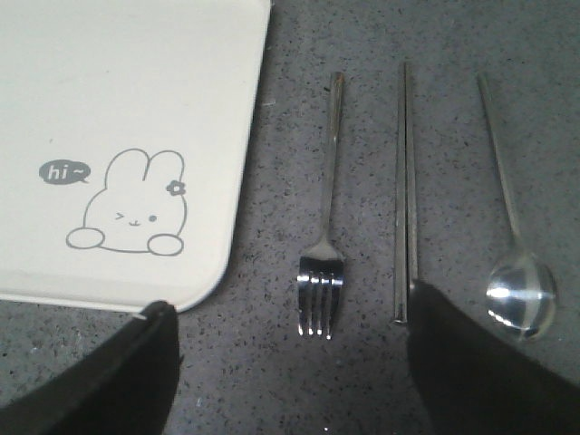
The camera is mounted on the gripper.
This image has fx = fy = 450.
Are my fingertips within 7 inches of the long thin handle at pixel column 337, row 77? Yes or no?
No

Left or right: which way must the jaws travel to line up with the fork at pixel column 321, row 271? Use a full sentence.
For alignment with the fork at pixel column 321, row 271, the direction of travel is right.

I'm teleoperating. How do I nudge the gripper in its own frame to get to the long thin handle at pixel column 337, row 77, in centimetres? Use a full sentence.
Using the gripper's own axes, the move from the fingertips to the long thin handle at pixel column 337, row 77 is 3 centimetres to the right, 5 centimetres up and 23 centimetres forward.

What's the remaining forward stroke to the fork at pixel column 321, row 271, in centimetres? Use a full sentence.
Looking down the gripper's axis, the fingertips are behind the fork at pixel column 321, row 271 by 12 centimetres.

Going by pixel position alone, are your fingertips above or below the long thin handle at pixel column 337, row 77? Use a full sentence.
In the photo, the fingertips are below the long thin handle at pixel column 337, row 77.

